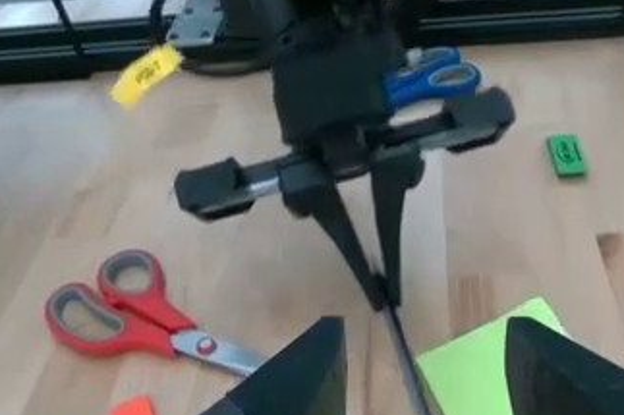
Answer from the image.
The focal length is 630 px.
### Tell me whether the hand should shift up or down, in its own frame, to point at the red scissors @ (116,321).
Down

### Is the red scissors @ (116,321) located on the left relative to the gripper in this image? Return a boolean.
True

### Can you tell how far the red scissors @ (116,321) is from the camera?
37.2 cm

